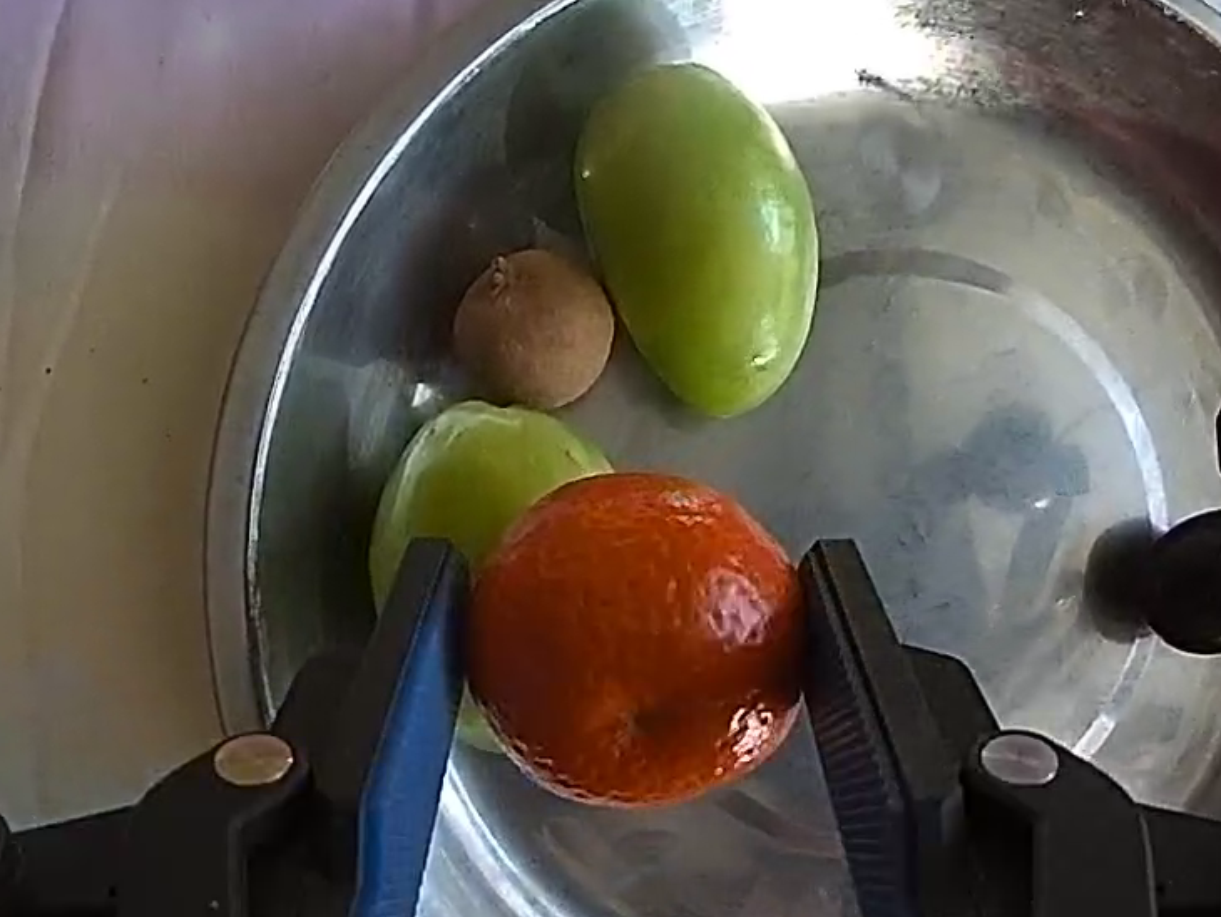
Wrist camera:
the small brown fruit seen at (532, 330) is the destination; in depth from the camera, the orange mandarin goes farther
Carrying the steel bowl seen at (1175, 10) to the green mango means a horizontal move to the left in the frame.
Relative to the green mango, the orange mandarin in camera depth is closer.
